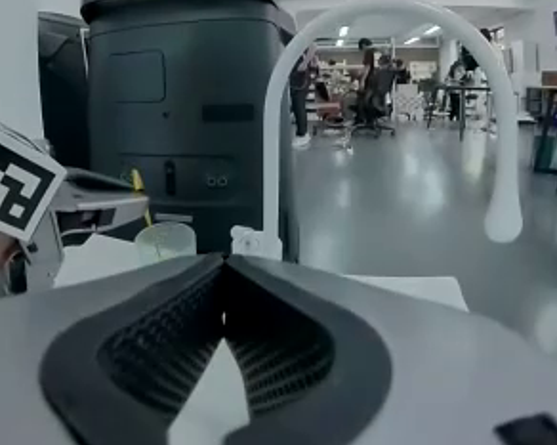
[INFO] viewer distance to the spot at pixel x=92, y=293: 0.078 m.
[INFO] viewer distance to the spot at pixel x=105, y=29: 0.506 m.
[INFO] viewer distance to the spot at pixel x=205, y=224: 0.702 m.
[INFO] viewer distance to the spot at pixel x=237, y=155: 0.635 m.
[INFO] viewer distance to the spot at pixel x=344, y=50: 4.485 m.
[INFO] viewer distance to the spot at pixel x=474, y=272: 1.385 m.
